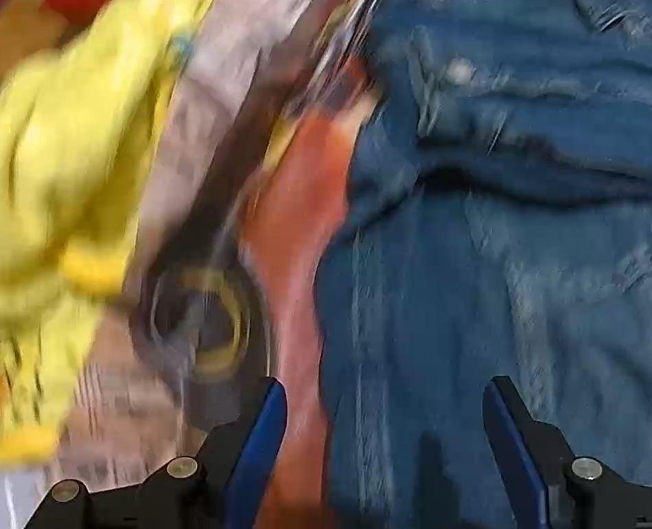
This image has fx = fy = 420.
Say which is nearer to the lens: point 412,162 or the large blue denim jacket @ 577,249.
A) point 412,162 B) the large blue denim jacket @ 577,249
B
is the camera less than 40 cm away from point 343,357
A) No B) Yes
B
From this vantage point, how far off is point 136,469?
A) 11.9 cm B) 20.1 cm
B
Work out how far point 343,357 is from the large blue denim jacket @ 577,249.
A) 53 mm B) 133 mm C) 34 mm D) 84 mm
B
